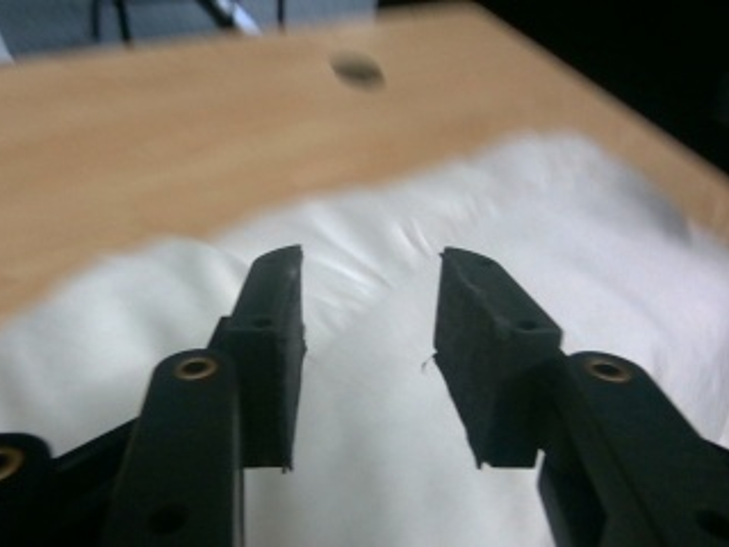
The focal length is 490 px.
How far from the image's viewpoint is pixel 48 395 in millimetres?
194

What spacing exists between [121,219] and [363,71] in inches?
9.29

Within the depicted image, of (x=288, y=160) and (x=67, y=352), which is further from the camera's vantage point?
(x=288, y=160)

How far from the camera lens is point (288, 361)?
8.0 cm

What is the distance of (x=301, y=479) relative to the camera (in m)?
0.20

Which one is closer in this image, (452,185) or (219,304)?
(219,304)

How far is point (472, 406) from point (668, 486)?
38 mm

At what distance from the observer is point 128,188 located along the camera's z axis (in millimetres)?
268

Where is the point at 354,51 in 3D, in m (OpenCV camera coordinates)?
(-0.009, -0.188, 0.416)

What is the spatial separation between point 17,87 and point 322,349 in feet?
0.85

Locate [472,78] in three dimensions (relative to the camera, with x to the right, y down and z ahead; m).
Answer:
(0.093, -0.169, 0.435)

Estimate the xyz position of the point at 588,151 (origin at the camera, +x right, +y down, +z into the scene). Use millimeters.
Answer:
(179, -98, 410)

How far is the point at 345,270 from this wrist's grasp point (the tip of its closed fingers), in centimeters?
15.7

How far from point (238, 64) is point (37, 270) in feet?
0.72

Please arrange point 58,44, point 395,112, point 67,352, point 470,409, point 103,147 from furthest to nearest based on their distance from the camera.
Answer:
1. point 58,44
2. point 395,112
3. point 103,147
4. point 67,352
5. point 470,409

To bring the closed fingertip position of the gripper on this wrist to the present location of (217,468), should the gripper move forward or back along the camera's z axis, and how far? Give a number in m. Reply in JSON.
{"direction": "back", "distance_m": 0.060}

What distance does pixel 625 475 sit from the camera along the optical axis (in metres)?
0.06

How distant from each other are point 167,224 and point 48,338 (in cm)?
8.4

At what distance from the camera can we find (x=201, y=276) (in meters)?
0.25

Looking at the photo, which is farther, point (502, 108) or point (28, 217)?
point (502, 108)

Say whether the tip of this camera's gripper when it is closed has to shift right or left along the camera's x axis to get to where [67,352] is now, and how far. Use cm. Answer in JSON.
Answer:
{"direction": "left", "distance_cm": 13.3}

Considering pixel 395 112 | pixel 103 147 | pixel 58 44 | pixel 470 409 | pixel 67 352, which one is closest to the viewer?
pixel 470 409

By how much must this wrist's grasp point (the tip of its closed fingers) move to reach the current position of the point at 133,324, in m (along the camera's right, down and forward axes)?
(-0.109, 0.018, 0.109)

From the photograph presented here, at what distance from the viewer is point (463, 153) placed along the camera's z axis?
14.34 inches

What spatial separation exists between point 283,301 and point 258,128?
0.882 feet

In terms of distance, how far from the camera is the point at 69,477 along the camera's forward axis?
2.28 inches

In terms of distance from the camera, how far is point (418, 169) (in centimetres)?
34.0
